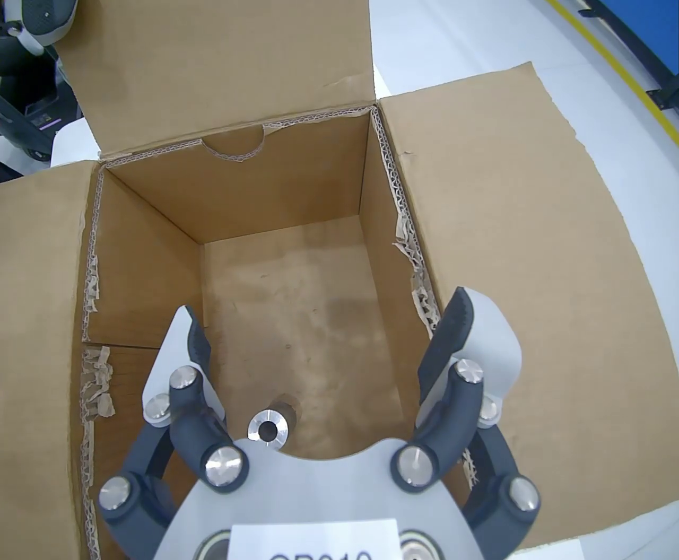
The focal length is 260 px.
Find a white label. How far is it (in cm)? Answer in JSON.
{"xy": [313, 541], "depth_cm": 5.0}
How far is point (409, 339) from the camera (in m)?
0.202
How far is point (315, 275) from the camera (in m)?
0.317
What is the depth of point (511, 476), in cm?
6.7
